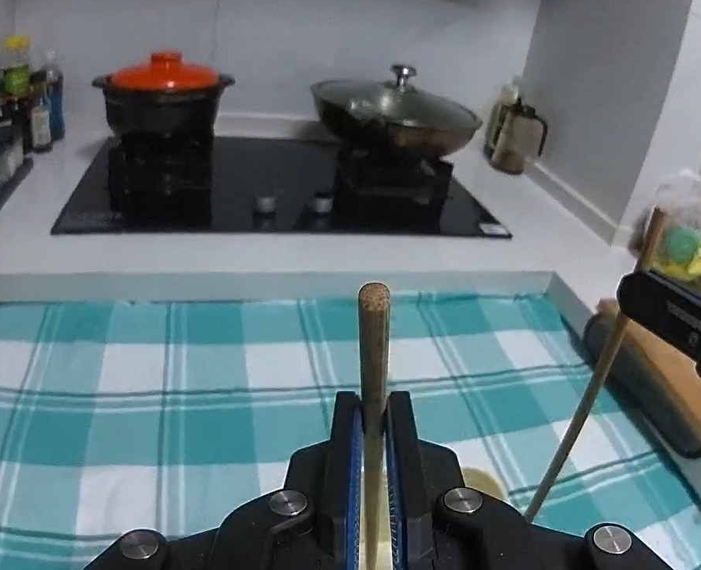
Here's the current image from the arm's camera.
Does the orange-lidded pot at 160,95 fall at a range of less than 120 cm from the camera? True or false?
=> True
Give me the depth of the wok at 394,118. (Unit: centimeters)
=> Roughly 74.8 cm
Compute the depth of the spot at pixel 597,436 in camera coordinates. (Unit: centimeters)
=> Roughly 52.4 cm
Estimate how far from the lens the hob at 278,197 is. (Unit: centimeters)
=> Roughly 79.1 cm
